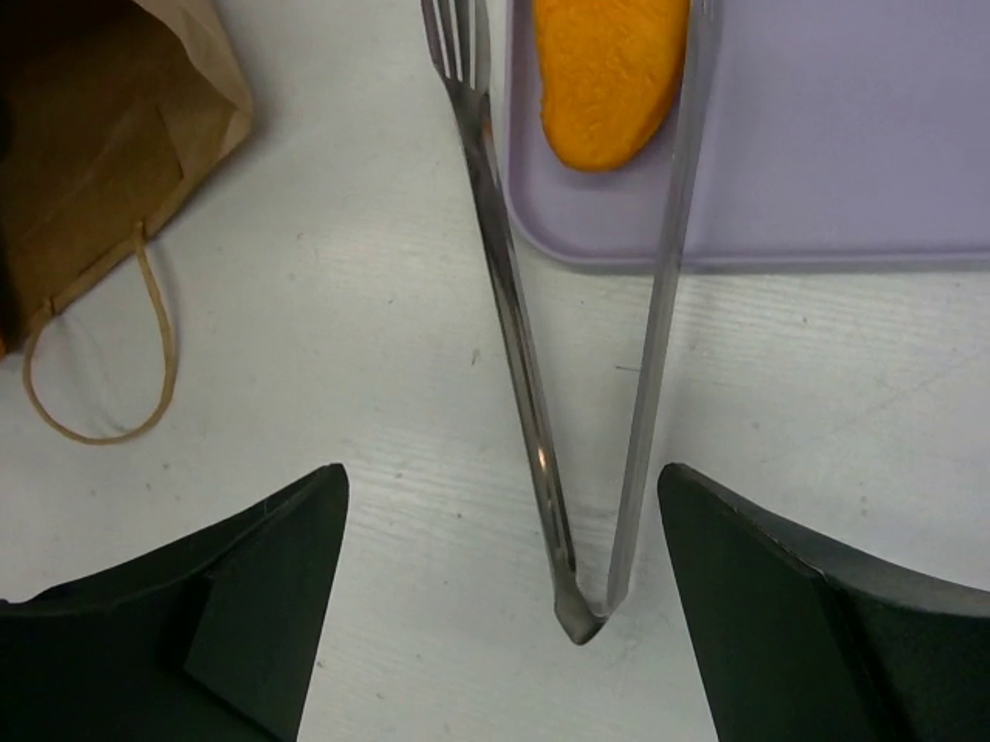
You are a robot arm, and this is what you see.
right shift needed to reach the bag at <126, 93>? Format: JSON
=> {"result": false}
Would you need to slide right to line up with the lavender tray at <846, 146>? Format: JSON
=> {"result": true}
